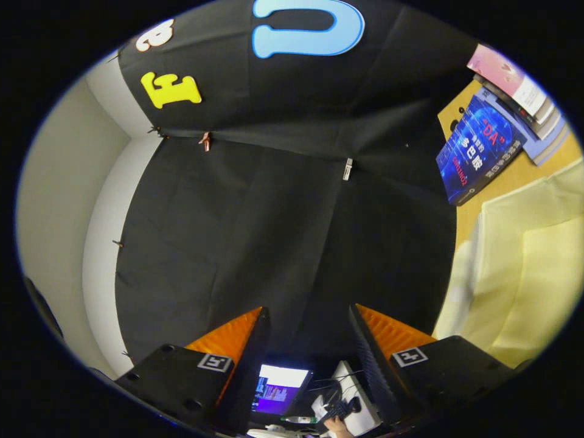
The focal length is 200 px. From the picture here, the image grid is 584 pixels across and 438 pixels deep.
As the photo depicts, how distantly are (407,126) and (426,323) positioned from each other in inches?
36.07

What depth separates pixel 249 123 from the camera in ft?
2.71

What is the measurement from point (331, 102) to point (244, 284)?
0.86 meters

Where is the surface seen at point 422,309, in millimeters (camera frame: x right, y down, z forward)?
(525, 422, 606)

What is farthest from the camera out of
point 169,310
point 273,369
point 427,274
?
point 169,310

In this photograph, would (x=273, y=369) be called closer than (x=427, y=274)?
Yes

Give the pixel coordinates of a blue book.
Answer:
(476, 151)

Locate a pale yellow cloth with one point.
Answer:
(528, 267)

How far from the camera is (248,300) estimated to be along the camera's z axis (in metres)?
0.73

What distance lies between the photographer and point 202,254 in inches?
31.97

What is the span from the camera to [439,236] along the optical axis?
0.67m

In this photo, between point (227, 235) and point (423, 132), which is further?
point (227, 235)

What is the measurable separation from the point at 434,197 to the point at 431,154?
0.708 ft

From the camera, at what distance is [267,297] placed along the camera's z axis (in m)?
0.73

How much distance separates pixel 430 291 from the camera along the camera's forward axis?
621mm

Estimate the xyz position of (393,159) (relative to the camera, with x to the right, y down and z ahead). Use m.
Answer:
(0.418, -0.290, 0.722)

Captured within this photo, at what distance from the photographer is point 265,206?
33.03 inches

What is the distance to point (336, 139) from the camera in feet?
2.53

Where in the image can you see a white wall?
[66,201]

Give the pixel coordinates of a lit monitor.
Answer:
[279,385]

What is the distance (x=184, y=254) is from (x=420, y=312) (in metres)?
1.07
